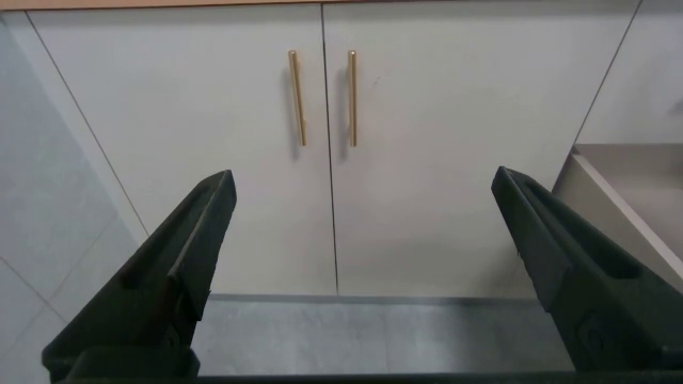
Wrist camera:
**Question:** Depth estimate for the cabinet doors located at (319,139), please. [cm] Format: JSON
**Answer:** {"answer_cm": 58.2}

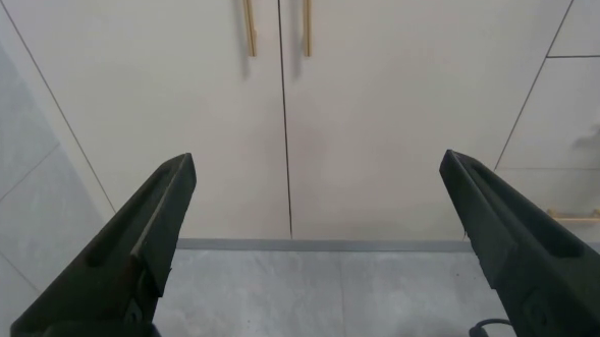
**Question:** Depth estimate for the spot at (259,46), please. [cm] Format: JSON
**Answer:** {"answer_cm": 51.4}

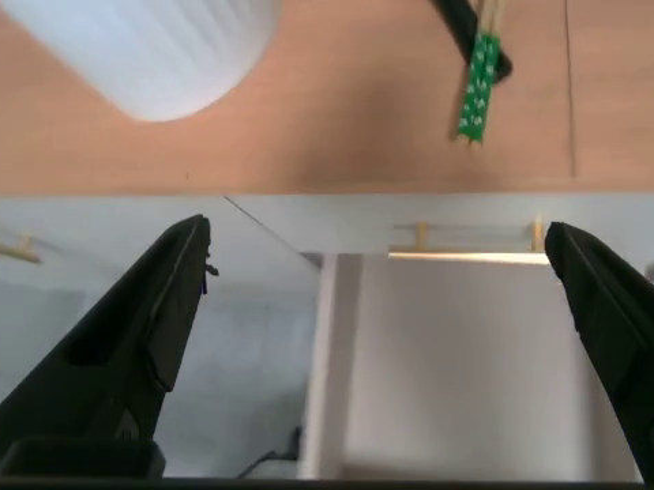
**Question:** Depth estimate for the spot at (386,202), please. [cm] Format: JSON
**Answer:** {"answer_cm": 34.0}

